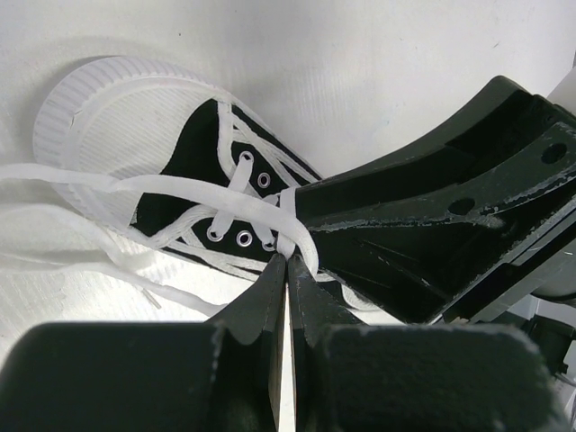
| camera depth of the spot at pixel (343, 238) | 16 centimetres. |
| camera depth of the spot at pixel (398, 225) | 14 centimetres. |
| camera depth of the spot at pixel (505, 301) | 15 centimetres. |
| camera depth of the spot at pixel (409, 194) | 17 centimetres. |
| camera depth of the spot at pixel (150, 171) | 16 centimetres. |
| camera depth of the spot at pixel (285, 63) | 24 centimetres. |
